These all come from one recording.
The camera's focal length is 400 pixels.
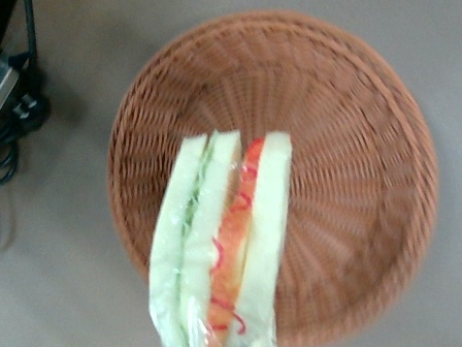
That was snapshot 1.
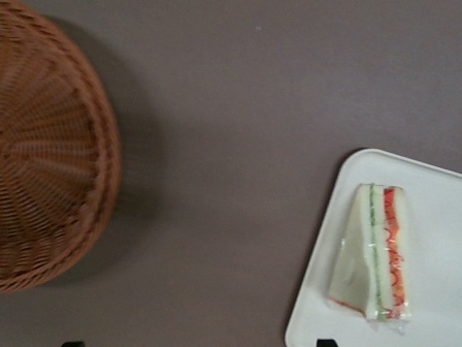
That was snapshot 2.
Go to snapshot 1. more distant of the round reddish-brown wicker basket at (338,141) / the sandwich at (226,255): The round reddish-brown wicker basket
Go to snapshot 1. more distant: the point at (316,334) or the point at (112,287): The point at (112,287)
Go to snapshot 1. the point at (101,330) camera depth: 0.49m
